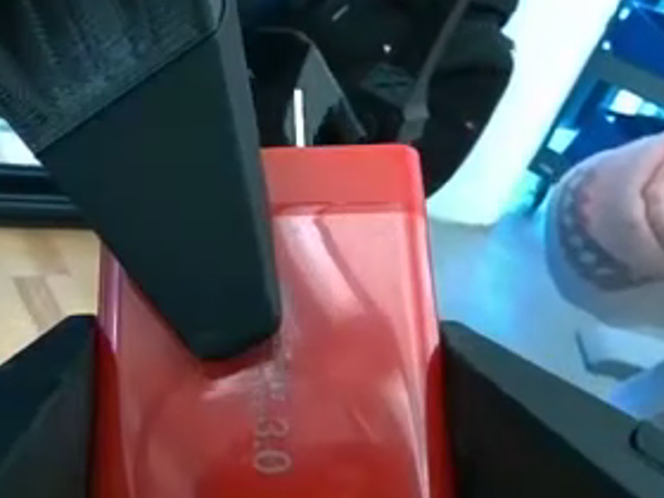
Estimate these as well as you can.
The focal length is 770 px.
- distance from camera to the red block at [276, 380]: 10 cm.
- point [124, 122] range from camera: 9 cm.
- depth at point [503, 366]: 9 cm.
